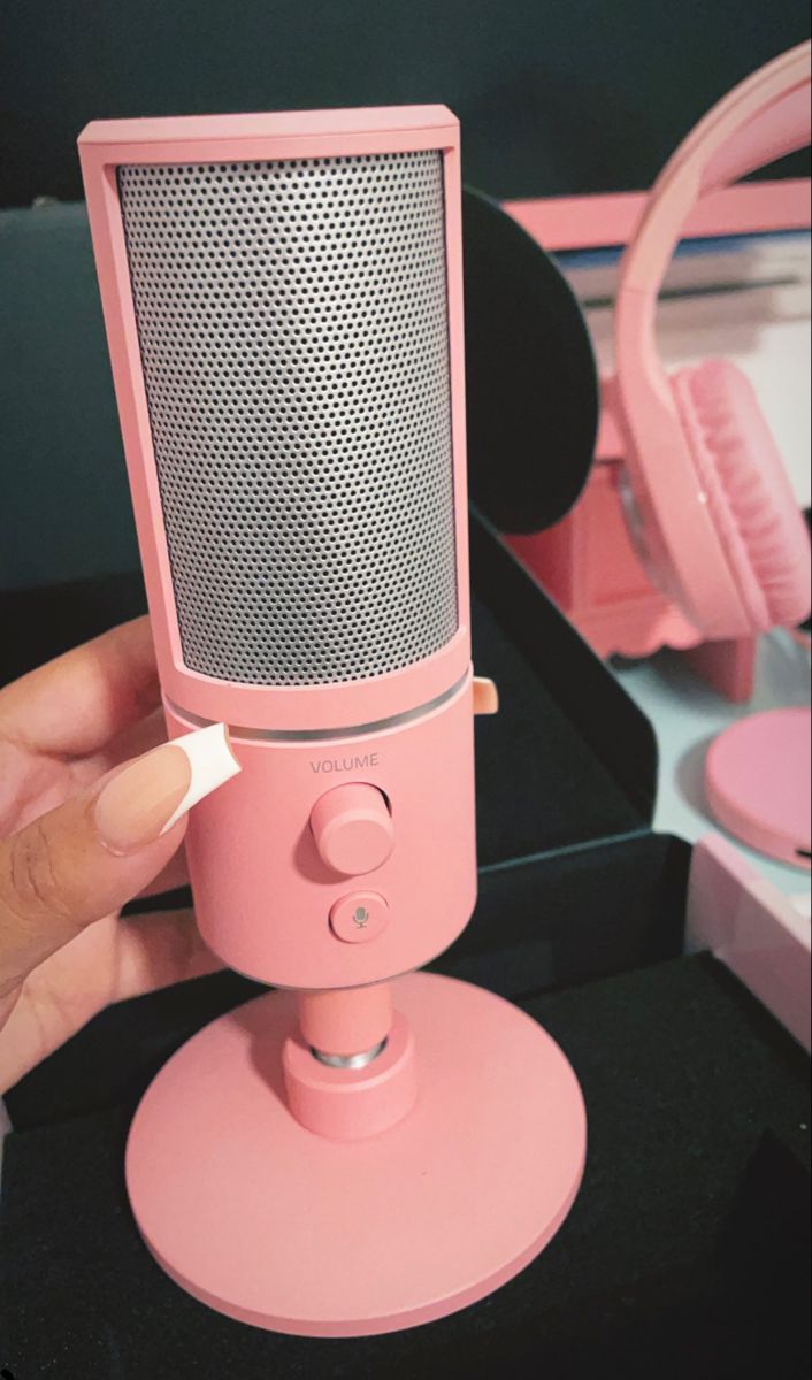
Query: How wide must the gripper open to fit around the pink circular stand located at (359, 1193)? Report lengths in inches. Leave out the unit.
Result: 3.3
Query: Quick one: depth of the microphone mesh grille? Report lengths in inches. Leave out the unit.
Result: 8.8
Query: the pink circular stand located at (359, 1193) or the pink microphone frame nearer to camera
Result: pink microphone frame
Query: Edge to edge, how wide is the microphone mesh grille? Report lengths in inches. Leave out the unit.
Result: 1.7
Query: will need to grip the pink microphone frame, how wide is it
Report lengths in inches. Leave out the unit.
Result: 1.9
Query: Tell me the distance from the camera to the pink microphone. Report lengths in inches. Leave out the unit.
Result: 9.5
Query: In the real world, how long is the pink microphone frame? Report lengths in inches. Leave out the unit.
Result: 3.5
